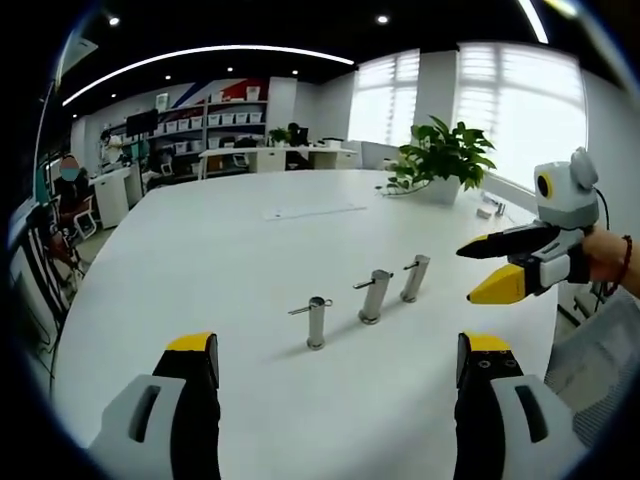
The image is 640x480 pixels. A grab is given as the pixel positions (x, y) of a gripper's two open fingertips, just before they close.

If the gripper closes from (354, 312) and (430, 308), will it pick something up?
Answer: No

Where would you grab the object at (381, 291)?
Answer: [[351, 282], [402, 309]]

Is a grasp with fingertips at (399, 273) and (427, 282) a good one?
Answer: Yes

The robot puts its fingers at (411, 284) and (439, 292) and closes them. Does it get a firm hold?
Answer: No

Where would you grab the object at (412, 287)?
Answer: [[401, 279], [429, 275]]

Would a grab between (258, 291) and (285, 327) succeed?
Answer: No

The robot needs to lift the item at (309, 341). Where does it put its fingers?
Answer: [[296, 307], [333, 346]]

